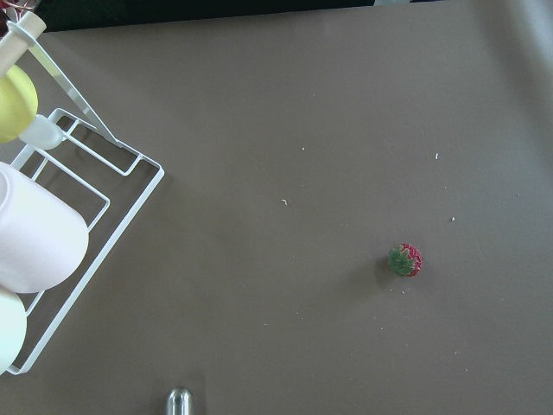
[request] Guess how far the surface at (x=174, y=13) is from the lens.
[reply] about 45.9 cm
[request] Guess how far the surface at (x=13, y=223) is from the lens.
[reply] about 24.3 cm
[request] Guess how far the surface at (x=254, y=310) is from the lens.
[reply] about 38.6 cm
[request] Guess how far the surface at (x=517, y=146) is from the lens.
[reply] about 45.0 cm
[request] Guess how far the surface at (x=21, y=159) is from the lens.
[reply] about 40.7 cm
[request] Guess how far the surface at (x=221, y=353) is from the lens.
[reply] about 37.4 cm
